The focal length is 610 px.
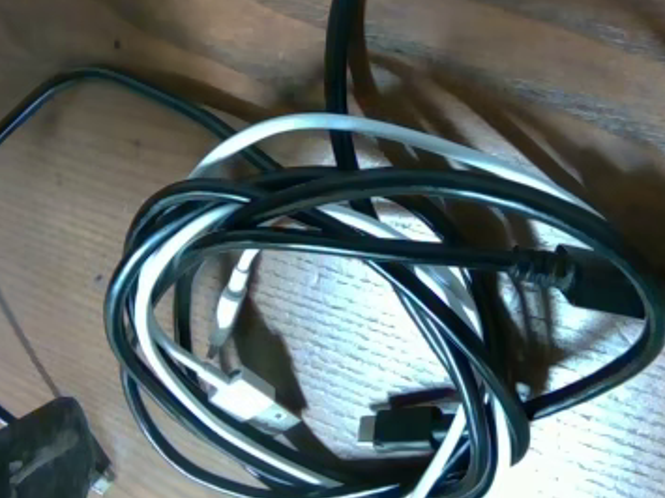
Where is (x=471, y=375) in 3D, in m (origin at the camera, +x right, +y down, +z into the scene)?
(0.029, 0.026, 0.125)

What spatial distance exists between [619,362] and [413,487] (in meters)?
0.07

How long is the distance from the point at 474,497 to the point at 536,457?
0.75 inches

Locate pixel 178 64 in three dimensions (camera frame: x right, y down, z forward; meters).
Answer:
(-0.038, -0.046, 0.153)

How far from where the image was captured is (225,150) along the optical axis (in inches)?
5.13

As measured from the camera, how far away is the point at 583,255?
0.10 meters

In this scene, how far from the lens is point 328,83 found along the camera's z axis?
131mm

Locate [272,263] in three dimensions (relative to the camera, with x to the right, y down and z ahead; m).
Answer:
(-0.015, 0.004, 0.164)

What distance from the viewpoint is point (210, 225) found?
12.7cm

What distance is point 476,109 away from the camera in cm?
12.2

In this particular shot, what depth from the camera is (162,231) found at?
130 mm

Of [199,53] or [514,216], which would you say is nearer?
[514,216]

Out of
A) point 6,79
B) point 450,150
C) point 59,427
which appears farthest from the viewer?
point 6,79

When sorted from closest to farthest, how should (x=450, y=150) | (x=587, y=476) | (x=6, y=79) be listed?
(x=450, y=150), (x=587, y=476), (x=6, y=79)

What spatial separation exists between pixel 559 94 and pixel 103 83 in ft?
0.39

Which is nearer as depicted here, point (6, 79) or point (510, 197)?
point (510, 197)

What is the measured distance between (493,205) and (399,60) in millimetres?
42

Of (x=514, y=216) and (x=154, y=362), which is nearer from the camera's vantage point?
(x=514, y=216)

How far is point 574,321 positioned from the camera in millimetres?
130

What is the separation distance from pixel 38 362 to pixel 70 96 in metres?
0.11

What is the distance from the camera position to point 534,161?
0.396ft

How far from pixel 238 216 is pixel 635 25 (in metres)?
0.08

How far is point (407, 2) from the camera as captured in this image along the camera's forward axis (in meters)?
0.12
